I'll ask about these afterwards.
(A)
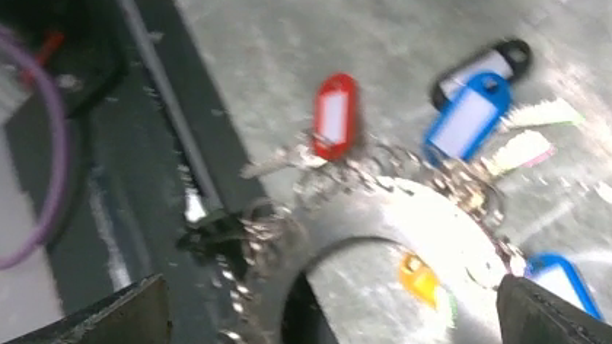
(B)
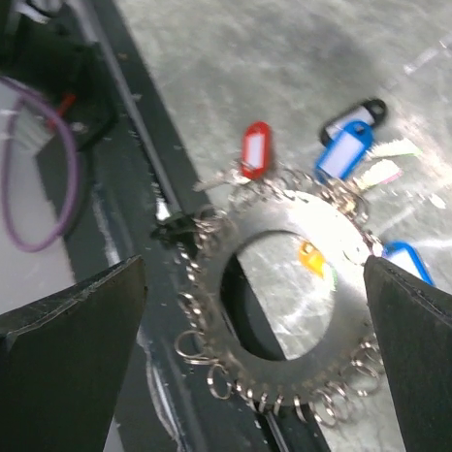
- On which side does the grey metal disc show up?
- Right
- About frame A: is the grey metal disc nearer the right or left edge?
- Right
